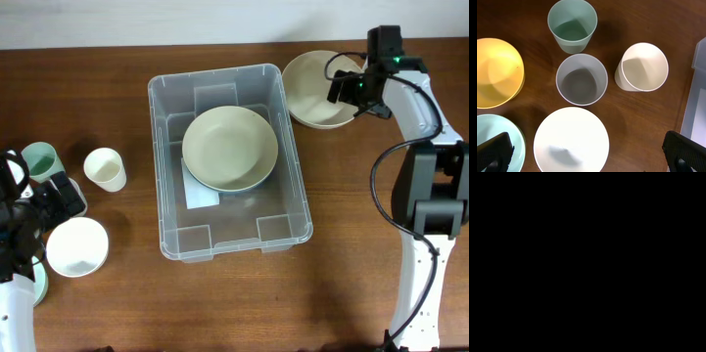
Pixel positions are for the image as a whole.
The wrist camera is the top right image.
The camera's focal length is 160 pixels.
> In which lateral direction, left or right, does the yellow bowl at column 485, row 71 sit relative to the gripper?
left
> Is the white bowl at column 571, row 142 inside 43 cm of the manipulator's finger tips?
yep
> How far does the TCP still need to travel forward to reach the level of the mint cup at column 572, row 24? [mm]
260 mm
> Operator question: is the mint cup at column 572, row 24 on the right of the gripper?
nope
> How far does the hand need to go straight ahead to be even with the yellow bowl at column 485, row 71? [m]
0.210 m
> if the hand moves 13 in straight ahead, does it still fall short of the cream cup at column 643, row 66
nope
